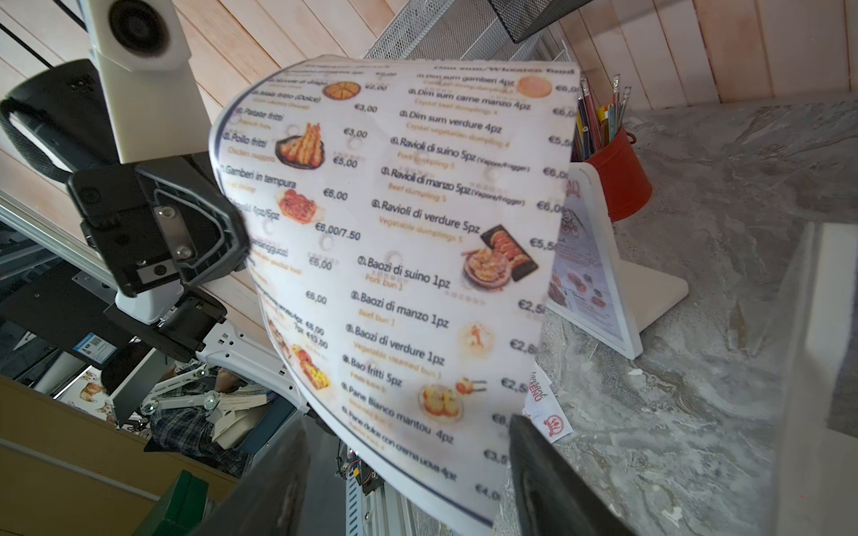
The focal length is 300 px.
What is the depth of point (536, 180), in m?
0.091
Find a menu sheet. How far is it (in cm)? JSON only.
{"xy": [391, 170], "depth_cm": 10.3}
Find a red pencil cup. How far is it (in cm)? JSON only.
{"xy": [627, 186], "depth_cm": 43.8}
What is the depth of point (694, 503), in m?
0.242
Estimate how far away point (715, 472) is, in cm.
24.3
